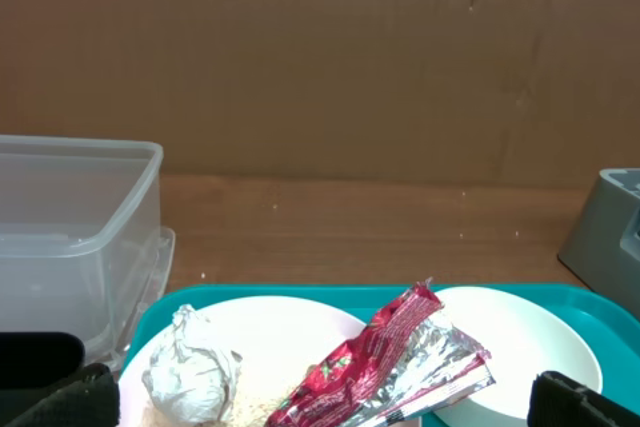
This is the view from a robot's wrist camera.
> To get the wrapper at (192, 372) more centred, should the arm rotate the camera a bit right?
A) no B) yes
A
> With the camera held level facing south, which way from centre lies the wrapper, west or east?
A) west B) east
B
